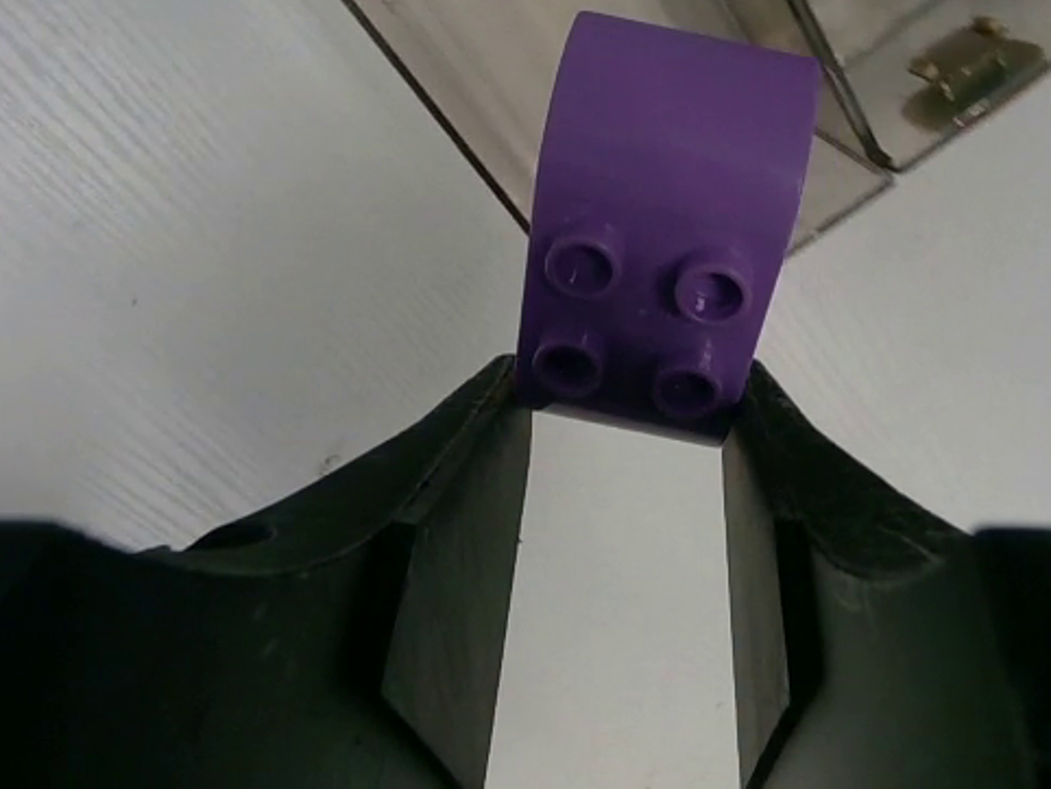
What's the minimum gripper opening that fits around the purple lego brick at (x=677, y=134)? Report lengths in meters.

My estimate is 0.031 m.

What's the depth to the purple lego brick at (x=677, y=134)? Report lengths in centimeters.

I'd estimate 9.9 cm.

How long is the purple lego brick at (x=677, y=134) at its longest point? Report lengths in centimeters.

Roughly 5.3 cm at its longest.

